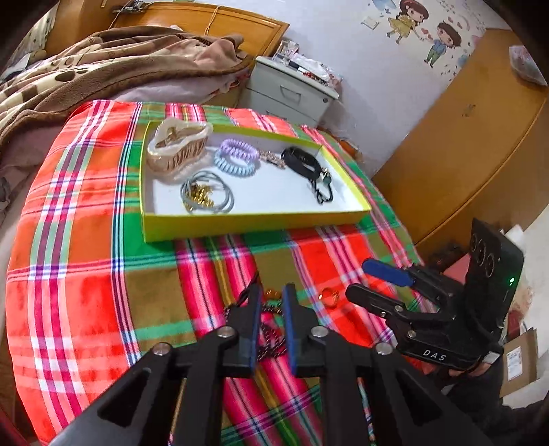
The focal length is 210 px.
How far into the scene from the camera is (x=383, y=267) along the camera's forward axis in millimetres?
196

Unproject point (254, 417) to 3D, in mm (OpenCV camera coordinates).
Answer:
(-12, 127, 107)

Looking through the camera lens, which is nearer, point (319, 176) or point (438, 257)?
point (319, 176)

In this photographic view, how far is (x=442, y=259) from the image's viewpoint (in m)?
0.785

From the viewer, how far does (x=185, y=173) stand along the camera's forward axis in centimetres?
20.8

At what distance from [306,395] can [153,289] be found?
0.469 feet

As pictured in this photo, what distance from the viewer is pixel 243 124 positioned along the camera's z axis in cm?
31.3

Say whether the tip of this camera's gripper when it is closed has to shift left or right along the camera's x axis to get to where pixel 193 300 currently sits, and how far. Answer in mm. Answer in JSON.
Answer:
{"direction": "left", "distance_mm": 57}

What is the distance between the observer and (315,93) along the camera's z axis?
2.483ft

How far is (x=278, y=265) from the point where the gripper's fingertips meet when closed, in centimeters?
6.4

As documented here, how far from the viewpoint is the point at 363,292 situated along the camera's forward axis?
0.160m

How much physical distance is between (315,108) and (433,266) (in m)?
0.956

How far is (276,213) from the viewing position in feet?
0.605

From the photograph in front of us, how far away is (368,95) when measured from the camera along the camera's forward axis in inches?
40.58

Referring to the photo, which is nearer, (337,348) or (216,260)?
(337,348)

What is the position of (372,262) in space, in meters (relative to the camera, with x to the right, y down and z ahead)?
(0.106, 0.028, 0.203)

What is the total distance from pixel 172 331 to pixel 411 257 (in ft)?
1.285

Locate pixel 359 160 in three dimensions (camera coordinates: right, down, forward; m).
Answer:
(0.585, -0.507, 1.257)

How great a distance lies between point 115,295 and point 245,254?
0.375 ft

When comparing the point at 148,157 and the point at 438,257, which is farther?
the point at 438,257

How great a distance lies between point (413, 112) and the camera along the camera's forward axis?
996 mm

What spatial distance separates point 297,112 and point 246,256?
2.904 feet

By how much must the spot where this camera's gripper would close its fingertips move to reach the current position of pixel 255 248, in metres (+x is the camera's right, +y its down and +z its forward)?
(-0.014, -0.023, 0.062)

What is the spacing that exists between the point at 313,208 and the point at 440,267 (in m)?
0.995

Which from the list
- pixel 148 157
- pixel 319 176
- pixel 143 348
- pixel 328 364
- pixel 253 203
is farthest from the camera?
pixel 319 176

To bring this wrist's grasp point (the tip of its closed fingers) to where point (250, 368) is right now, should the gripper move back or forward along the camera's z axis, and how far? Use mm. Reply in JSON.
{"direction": "back", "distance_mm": 67}

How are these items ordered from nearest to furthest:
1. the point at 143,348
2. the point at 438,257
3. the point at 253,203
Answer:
the point at 143,348 < the point at 253,203 < the point at 438,257
